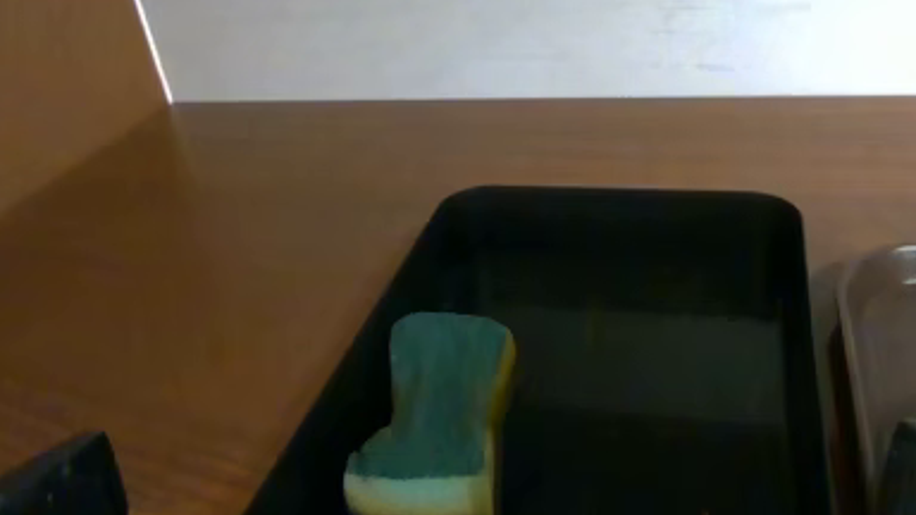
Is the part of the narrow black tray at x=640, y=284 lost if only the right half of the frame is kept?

no

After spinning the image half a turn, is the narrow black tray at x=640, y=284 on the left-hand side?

yes

